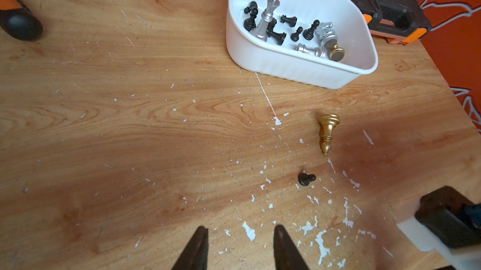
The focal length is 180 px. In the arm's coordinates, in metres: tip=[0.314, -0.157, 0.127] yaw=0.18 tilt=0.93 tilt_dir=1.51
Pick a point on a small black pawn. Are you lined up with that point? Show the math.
Small black pawn: pixel (290, 20)
Where the gripper would land if lowered straight down: (207, 226)
Error right in the image ≈ 0.129 m
Error up in the image ≈ 0.321 m
Image right, in the arm's axes = (cos(yaw), sin(yaw)) = (cos(0.18), sin(0.18)) = (0.984, 0.179)
Image up, in the arm's axes = (-sin(yaw), cos(yaw)) = (-0.179, 0.984)
Move = error right × image right + error up × image up = 0.129 × (0.984, 0.179) + 0.321 × (-0.179, 0.984) = (0.069, 0.339) m
New position = tip + move = (0.314, -0.157) + (0.069, 0.339) = (0.383, 0.182) m
Length of the move = √(0.069² + 0.339²) = 0.346 m
Lined up (within 0.02 m)? 0.346 ≥ 0.02, so no
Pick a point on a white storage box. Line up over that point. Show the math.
White storage box: pixel (308, 1)
Where the gripper would land if lowered straight down: (207, 226)
Error right in the image ≈ 0.151 m
Error up in the image ≈ 0.342 m
Image right, in the arm's axes = (cos(yaw), sin(yaw)) = (cos(0.18), sin(0.18)) = (0.984, 0.179)
Image up, in the arm's axes = (-sin(yaw), cos(yaw)) = (-0.179, 0.984)
Move = error right × image right + error up × image up = 0.151 × (0.984, 0.179) + 0.342 × (-0.179, 0.984) = (0.087, 0.364) m
New position = tip + move = (0.314, -0.157) + (0.087, 0.364) = (0.401, 0.207) m
Length of the move = √(0.087² + 0.364²) = 0.374 m
Lined up already (within 0.02 m)? 0.374 ≥ 0.02, so no
